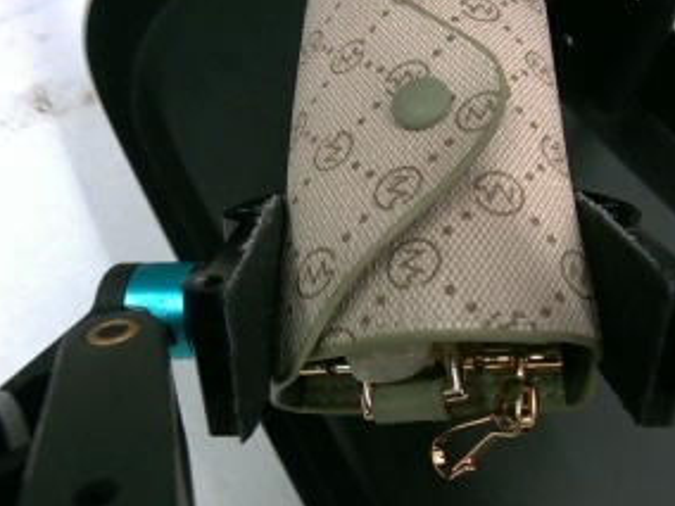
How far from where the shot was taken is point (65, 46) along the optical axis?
21.0 centimetres

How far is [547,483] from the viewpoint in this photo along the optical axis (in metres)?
0.121

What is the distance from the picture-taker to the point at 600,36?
0.159m

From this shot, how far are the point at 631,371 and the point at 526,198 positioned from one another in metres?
0.034

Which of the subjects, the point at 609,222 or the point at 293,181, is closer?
the point at 609,222

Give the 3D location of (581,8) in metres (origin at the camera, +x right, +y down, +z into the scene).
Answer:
(0.080, -0.080, 0.162)

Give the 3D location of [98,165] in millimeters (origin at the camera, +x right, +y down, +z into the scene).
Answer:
(-80, -30, 183)

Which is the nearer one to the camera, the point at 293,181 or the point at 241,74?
the point at 293,181

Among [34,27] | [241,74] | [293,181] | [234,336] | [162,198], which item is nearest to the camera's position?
[234,336]

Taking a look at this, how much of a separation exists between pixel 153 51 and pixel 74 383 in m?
0.170

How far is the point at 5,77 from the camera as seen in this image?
20.6 centimetres

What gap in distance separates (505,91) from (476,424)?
8.0 centimetres

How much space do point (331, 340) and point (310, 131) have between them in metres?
0.045

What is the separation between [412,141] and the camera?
9.5 centimetres

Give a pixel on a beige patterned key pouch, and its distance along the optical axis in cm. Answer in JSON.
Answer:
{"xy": [433, 200], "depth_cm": 8.8}

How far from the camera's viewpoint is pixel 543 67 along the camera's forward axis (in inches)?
4.13

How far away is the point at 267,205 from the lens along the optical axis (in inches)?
4.01

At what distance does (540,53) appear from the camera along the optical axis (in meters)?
0.107
